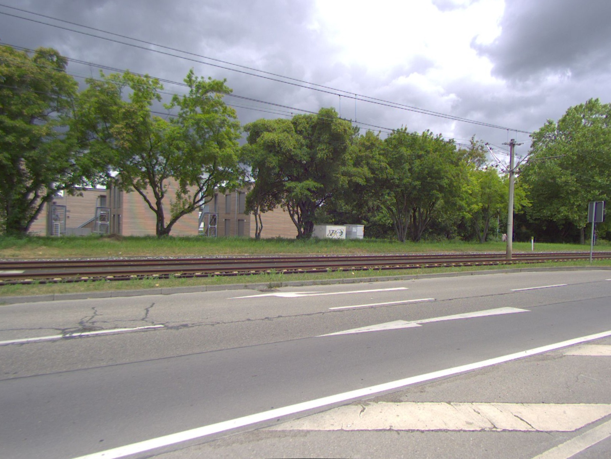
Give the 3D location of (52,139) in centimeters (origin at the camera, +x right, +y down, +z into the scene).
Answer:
(-1111, -376, 1669)

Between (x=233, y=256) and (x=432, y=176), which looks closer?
(x=233, y=256)

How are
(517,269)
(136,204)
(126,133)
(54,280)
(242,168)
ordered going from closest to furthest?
(54,280) < (517,269) < (126,133) < (242,168) < (136,204)

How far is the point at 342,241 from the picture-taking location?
2473cm

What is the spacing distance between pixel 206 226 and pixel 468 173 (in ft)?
110

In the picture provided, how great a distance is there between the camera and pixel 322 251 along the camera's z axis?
20838 mm

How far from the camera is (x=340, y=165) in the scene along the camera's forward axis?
23.8m

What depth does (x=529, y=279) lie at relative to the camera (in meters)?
12.2

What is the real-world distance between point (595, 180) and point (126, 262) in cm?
5108

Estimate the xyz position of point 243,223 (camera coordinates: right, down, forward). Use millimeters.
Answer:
(-6802, -600, 41043)

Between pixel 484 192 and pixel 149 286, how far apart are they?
31.0 m

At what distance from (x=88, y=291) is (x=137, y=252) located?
8909 millimetres

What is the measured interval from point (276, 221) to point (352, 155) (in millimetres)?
18384

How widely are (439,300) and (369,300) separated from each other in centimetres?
159

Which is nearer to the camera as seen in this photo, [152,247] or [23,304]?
[23,304]

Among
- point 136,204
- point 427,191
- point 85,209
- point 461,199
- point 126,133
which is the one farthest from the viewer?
point 85,209

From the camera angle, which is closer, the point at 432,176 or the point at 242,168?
the point at 242,168

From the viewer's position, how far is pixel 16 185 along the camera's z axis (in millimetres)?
15487

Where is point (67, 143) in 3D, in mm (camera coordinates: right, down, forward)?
(-10368, -3611, 16611)

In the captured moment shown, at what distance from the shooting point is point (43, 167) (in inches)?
611

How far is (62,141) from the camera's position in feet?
55.9

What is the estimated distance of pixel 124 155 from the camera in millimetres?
18148

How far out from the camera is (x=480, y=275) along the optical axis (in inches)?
505
